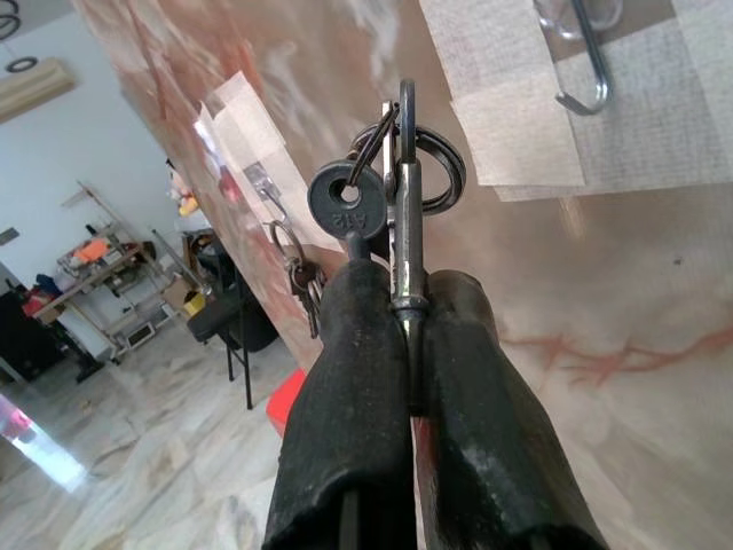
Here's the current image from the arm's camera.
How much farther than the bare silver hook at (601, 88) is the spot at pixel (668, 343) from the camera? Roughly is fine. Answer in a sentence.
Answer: The spot at pixel (668, 343) is farther from the camera than the bare silver hook at (601, 88) by 3cm.
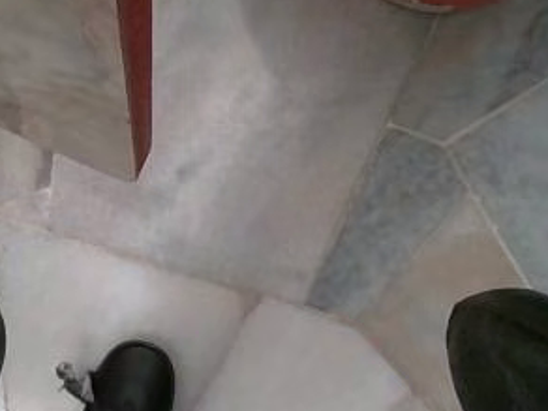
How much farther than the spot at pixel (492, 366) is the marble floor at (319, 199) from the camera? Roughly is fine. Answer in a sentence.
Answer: The marble floor at (319, 199) is farther from the camera than the spot at pixel (492, 366) by 54cm.
